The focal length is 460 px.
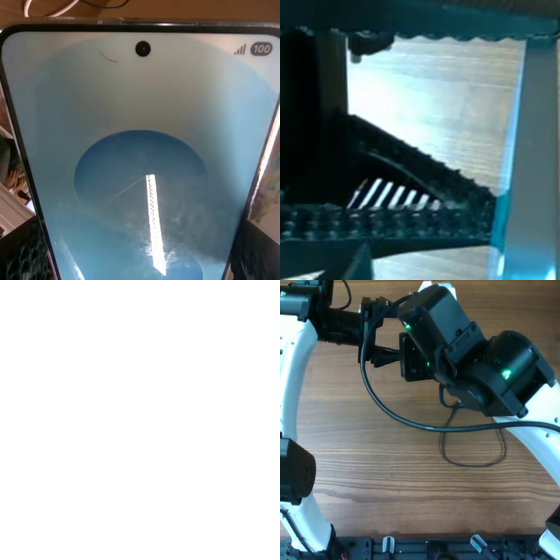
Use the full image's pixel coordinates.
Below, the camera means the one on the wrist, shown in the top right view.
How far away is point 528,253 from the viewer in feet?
0.20

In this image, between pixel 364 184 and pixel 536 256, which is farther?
pixel 364 184

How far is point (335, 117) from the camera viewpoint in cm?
17.8

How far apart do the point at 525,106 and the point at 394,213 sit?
79 millimetres

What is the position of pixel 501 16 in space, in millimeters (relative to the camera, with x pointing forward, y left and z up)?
(101, -19, 28)

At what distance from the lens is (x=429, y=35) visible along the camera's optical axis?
104 millimetres

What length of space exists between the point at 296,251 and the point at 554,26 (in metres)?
0.10

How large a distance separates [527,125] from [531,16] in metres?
0.03

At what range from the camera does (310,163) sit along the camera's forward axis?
0.17m

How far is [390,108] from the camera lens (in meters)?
0.53

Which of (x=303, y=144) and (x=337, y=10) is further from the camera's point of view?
(x=303, y=144)

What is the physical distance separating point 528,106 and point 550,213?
0.03 meters

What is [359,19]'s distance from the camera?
10.0 cm

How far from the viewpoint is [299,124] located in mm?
162

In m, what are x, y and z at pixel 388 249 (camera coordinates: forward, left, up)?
(0.151, 0.009, -0.035)

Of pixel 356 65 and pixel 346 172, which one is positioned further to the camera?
pixel 356 65

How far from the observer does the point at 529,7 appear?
0.346 feet
